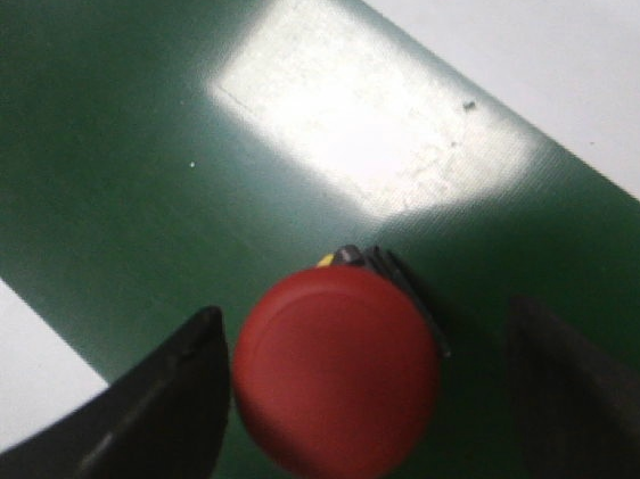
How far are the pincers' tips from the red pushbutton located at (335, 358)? 2.1cm.
